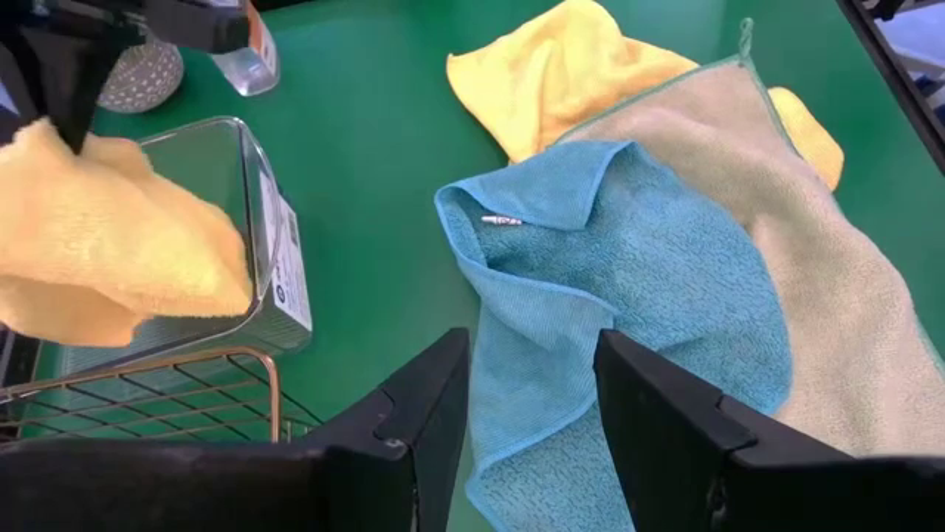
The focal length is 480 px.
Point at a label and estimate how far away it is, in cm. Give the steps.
Pixel: (290, 288)
Edges: (274, 183), (293, 318)
Span in pixels = sqrt((293 - 274)^2 + (318 - 183)^2) = 136 px
Physical span ≈ 10.0 cm
Depth = focal length * physical span / span in pixels = 480 * 10.0 / 136 = 35.3 cm
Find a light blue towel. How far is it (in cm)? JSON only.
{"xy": [628, 257], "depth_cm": 30.7}
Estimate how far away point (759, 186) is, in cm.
33.1
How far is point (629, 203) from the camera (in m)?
0.324
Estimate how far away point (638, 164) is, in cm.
34.0
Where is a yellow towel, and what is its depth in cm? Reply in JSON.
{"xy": [123, 253], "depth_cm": 25.0}
